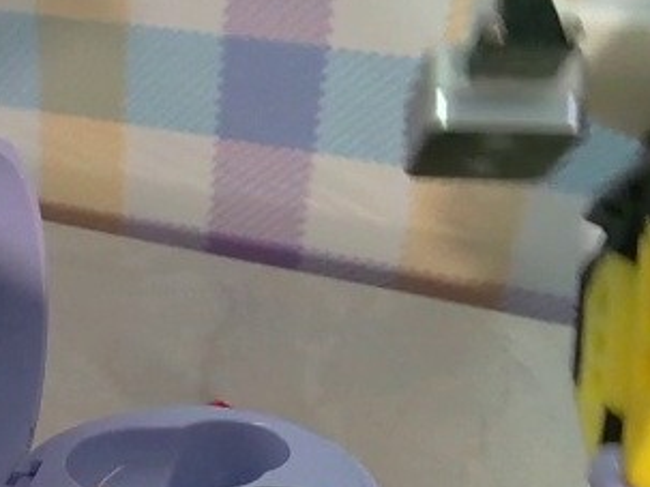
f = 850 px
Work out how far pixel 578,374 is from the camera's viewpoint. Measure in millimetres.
255 mm.
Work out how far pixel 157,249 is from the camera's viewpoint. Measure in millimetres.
704 mm.
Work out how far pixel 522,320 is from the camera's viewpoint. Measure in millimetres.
669 mm.
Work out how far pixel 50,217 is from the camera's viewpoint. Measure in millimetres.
820 mm.
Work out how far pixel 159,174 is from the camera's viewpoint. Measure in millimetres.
782 mm.
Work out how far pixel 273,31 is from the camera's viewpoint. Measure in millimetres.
717 mm.
